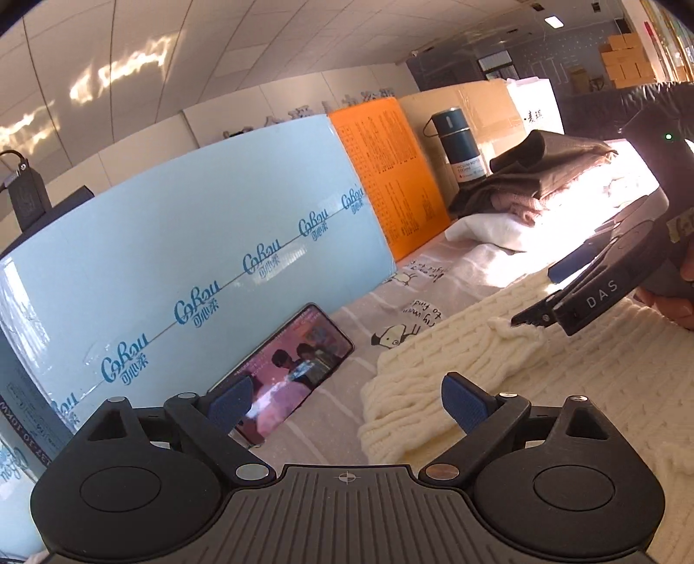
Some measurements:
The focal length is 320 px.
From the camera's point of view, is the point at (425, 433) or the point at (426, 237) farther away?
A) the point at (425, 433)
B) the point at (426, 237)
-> B)
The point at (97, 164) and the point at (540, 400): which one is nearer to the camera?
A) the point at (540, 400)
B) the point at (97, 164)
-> A)
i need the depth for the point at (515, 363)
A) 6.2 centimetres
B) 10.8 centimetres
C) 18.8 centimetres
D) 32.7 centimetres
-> C)
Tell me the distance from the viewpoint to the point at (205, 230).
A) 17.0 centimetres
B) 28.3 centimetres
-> B)
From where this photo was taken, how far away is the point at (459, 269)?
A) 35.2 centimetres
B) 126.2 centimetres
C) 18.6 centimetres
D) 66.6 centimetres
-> A)
